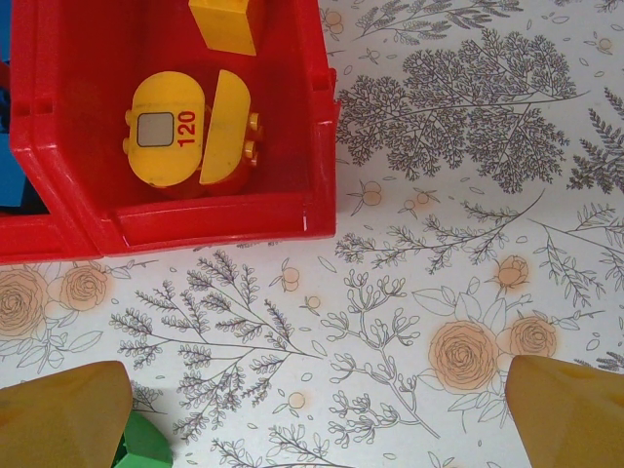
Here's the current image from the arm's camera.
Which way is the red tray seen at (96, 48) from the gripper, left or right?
Compared with the jaws, the red tray seen at (96, 48) is off to the left.
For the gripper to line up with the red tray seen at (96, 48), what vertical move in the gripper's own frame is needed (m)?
For the arm to point straight at the red tray seen at (96, 48), its up/down shift in the gripper's own frame is 0.076 meters up.
